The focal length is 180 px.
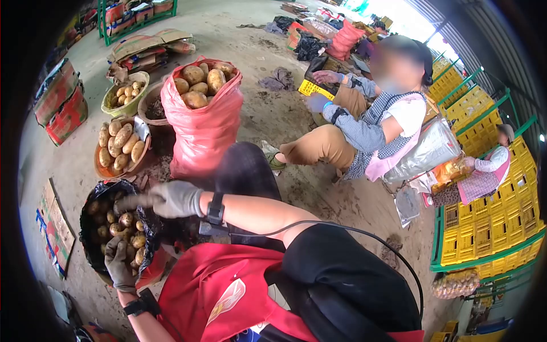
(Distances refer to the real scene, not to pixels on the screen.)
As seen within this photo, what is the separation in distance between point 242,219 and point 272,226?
6.6cm

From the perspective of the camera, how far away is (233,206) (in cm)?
34.9

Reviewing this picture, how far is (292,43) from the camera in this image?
5.197 feet

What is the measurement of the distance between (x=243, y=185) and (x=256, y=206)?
0.413 ft

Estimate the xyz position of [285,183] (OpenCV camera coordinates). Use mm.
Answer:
(1, 18, 1001)

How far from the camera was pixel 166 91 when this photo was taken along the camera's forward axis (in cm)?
37.3

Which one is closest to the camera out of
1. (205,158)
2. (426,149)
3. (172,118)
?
(172,118)

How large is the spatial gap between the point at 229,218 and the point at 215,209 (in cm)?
3.7

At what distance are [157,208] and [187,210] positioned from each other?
0.088m

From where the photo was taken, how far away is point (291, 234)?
0.318 metres

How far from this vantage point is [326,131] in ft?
1.931

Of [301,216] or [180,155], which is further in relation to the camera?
[180,155]

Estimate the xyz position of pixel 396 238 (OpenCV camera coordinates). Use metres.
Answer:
(0.889, 0.465, 1.140)

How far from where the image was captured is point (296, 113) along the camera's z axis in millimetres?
1254

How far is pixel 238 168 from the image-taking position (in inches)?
17.69

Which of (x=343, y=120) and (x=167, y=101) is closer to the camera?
(x=167, y=101)

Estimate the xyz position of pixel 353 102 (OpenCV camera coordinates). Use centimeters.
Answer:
(41.3, -47.1, 92.2)

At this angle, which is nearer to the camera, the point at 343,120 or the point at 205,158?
the point at 343,120

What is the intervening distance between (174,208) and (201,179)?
1.476 ft

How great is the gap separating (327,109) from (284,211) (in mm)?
483

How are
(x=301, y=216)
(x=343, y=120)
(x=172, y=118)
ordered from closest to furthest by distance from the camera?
(x=301, y=216) → (x=172, y=118) → (x=343, y=120)

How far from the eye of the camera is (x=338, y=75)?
87.1 cm

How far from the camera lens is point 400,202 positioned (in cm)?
131.1
